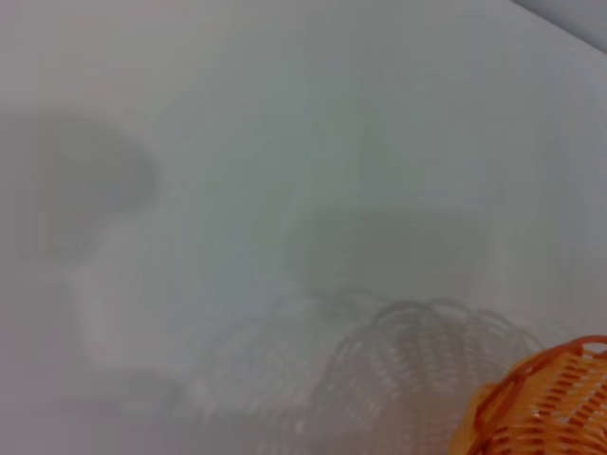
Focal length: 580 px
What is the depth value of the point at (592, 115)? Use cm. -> approximately 38.1 centimeters
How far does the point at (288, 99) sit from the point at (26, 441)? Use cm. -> approximately 16.2 centimeters
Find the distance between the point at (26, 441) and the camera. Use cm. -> approximately 17.0 centimeters
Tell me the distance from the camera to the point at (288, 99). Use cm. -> approximately 25.0 centimeters
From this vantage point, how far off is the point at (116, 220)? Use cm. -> approximately 19.9 centimeters
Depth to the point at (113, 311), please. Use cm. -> approximately 19.2 centimeters
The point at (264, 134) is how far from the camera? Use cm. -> approximately 23.9 centimeters
